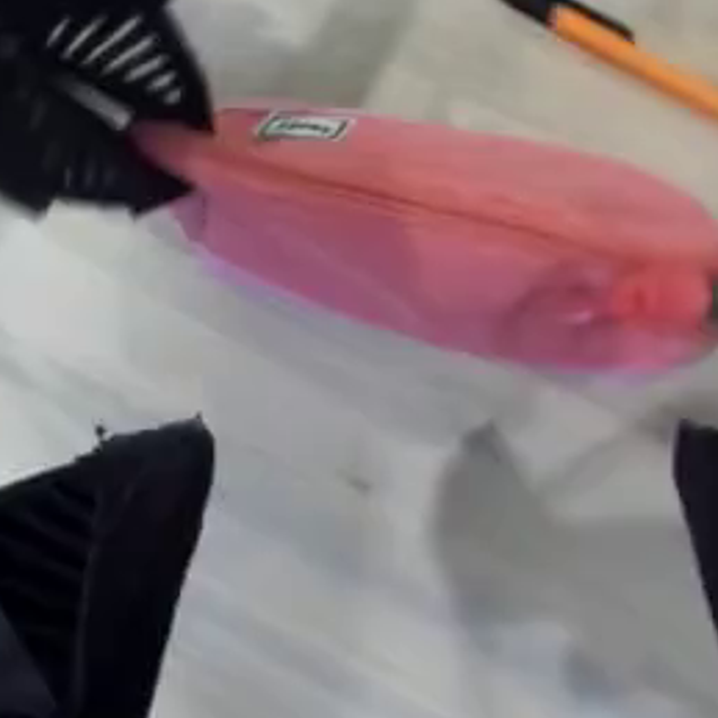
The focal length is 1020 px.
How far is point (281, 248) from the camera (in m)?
0.368
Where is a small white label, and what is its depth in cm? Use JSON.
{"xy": [286, 126], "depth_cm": 37.7}
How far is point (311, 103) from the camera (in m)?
0.438
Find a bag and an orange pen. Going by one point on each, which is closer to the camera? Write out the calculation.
Bag: pixel (494, 245), depth ≈ 33.1 cm
Orange pen: pixel (550, 6), depth ≈ 41.2 cm
Comparison: 33.1 < 41.2
Closer: bag
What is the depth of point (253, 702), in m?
0.437
